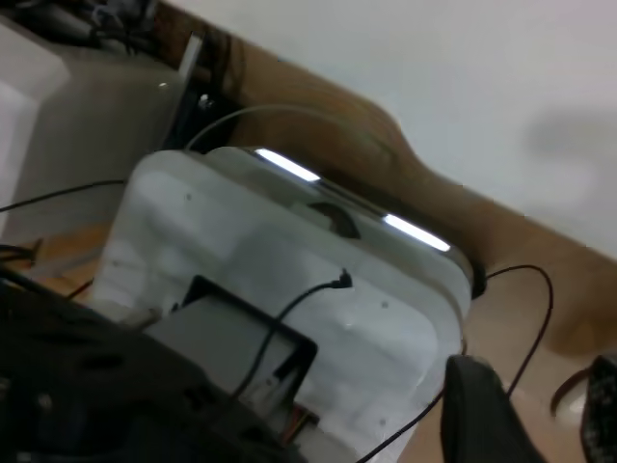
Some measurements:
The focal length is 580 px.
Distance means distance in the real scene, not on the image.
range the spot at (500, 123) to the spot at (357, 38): 11.4cm
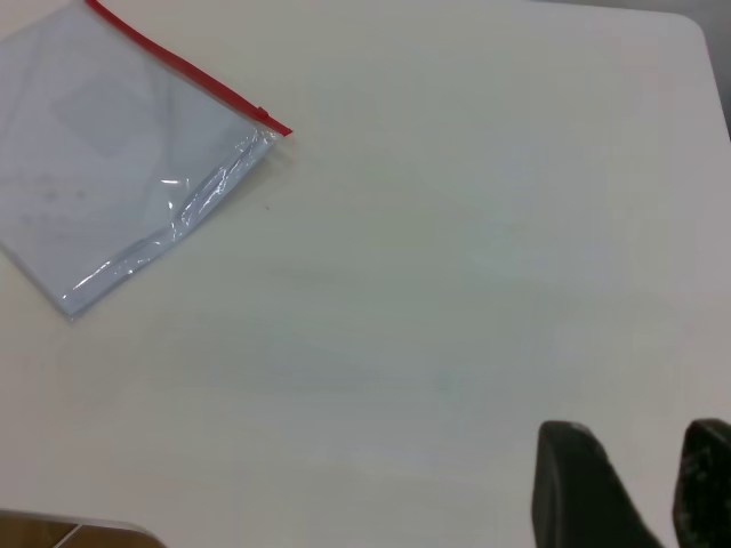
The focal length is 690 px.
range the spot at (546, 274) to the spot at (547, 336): 5.4cm
